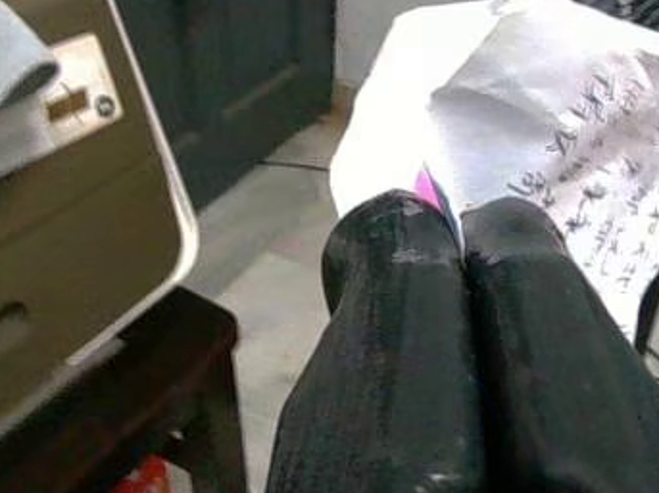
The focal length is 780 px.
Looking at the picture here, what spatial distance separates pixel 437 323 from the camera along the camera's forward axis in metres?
0.068

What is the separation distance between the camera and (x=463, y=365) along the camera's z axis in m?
0.065

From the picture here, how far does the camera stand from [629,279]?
0.466ft

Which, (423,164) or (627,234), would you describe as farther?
(627,234)

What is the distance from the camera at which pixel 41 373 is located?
0.436 meters

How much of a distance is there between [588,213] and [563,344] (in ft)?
0.234

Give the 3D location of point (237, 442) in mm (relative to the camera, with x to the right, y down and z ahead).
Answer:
(-80, 171, 710)

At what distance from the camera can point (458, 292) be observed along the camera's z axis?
7.5 centimetres

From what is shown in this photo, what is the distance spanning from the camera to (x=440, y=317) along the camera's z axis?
6.9 cm

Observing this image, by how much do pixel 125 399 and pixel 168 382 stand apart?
31 millimetres

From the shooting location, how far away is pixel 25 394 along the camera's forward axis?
16.97 inches

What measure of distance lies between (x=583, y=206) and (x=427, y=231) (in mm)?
54

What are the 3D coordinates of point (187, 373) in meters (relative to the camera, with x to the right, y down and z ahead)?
(-0.100, 0.089, 0.573)

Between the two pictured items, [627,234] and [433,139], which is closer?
[433,139]

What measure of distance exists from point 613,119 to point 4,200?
13.28 inches

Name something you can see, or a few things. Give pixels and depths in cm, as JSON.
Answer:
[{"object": "paper", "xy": [563, 133], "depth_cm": 12.1}]

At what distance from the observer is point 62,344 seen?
443 millimetres

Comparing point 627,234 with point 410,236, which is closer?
point 410,236
